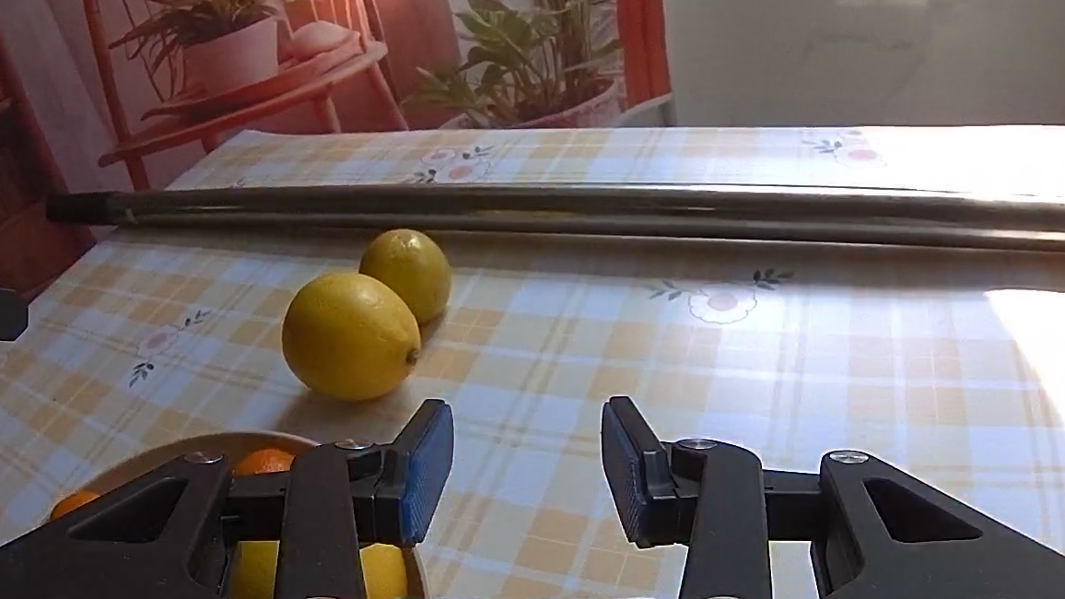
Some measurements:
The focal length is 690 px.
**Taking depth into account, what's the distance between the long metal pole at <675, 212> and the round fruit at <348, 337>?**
17.1 centimetres

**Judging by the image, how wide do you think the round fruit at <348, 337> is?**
6.0 centimetres

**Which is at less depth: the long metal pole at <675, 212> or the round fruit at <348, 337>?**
the round fruit

